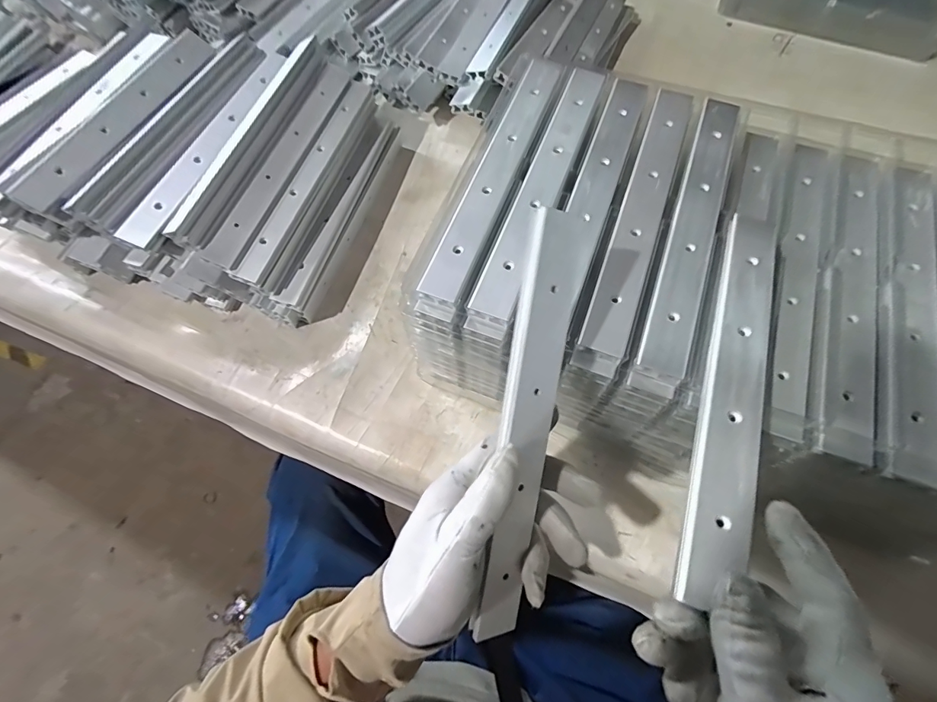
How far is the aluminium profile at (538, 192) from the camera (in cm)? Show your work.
Edges: (586, 69), (480, 335)
Real size: about 22.6 cm
Size in the image = sqrt((586 - 480)^2 + (335 - 69)^2) = 286 px
Focal length: about 430 px
Depth = focal length * real size / size in the image = 430 * 22.6 / 286 = 34.0 cm
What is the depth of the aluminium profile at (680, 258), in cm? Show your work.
Edges: (728, 102), (657, 378)
Real size: about 21.0 cm
Size in the image = sqrt((728 - 657)^2 + (378 - 102)^2) = 285 px
Depth = focal length * real size / size in the image = 430 * 21.0 / 285 = 31.7 cm
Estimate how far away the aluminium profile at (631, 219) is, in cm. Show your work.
Edges: (679, 92), (593, 373)
Real size: about 22.3 cm
Size in the image = sqrt((679 - 593)^2 + (373 - 92)^2) = 294 px
Depth = focal length * real size / size in the image = 430 * 22.3 / 294 = 32.6 cm
